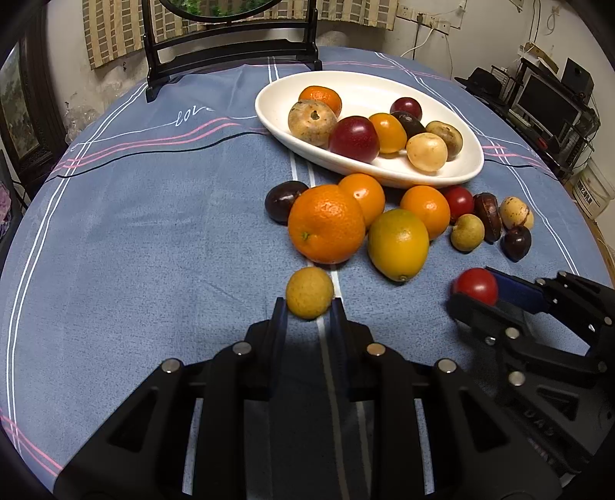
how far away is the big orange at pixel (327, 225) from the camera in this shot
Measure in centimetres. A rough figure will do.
12 centimetres
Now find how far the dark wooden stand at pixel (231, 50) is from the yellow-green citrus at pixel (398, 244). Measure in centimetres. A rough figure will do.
50 centimetres
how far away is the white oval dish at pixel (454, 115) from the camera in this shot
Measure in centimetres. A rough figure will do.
24 centimetres
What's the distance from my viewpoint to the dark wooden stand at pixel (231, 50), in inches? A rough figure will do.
14 inches
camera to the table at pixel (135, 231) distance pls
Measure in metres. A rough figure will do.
0.15 metres
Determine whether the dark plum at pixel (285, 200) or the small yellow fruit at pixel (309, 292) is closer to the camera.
the small yellow fruit
